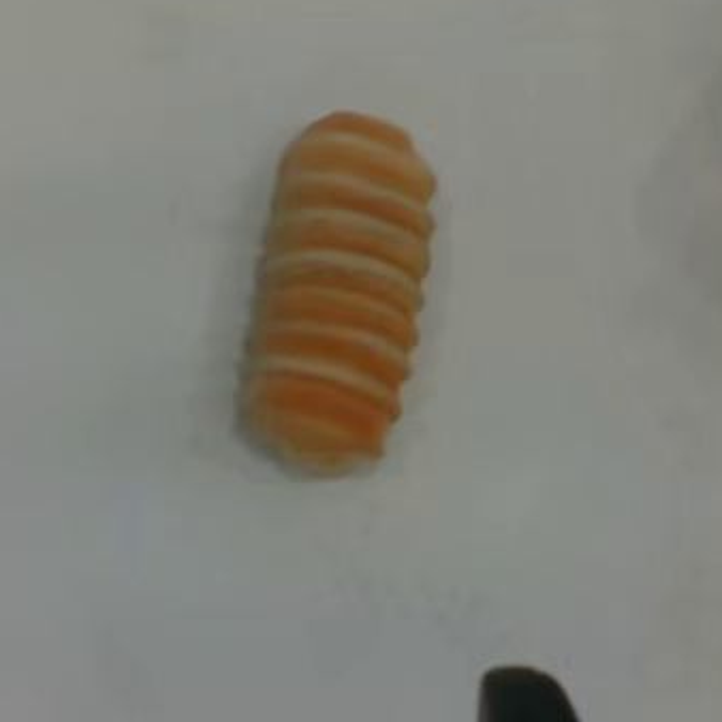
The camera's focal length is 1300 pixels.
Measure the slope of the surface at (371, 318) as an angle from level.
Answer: 22°
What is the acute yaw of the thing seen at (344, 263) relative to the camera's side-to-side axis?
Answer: 83°
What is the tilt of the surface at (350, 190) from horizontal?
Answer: 3°
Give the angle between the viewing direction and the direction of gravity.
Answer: 28°
